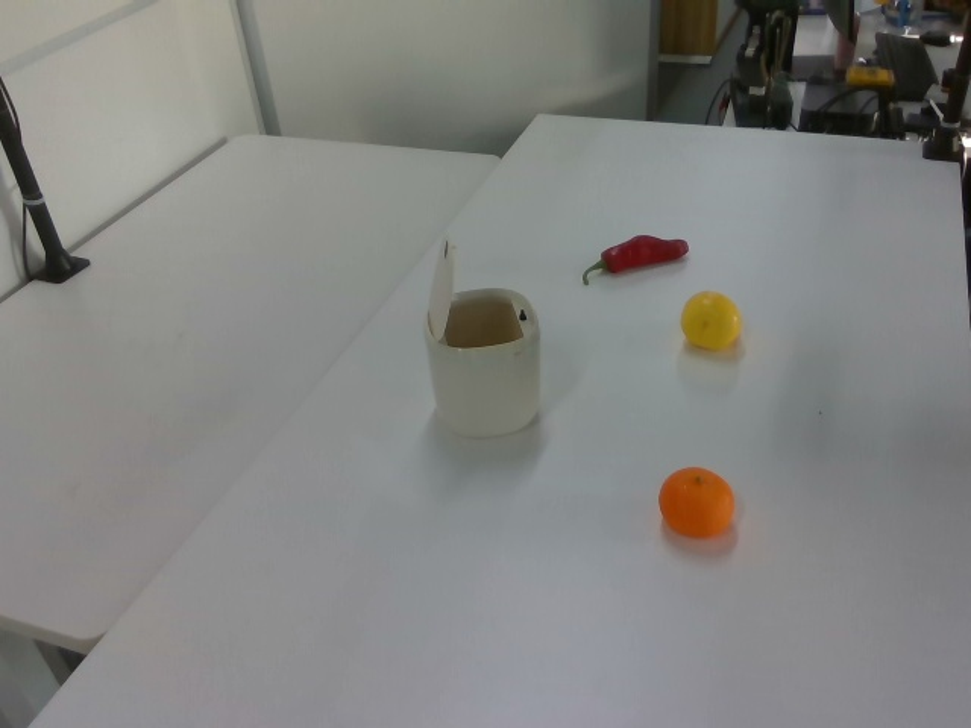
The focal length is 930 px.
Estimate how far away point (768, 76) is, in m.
1.055
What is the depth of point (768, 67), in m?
1.048
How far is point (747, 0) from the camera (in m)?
0.998
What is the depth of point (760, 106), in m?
1.082
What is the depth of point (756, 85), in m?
1.068
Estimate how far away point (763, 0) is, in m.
0.987
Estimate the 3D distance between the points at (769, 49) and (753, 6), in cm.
5.8
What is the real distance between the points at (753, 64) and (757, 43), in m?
0.023
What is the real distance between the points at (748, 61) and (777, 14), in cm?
6.9
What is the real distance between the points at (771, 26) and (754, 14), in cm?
2.9
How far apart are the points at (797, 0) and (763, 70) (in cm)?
7.7
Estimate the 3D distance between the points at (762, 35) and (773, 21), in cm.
2.7
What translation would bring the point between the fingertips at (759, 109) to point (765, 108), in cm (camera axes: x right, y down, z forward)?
0.3, 0.2, -1.3
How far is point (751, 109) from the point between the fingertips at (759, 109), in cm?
1.5
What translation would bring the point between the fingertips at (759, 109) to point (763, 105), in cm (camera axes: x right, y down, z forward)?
0.1, -0.1, -1.5
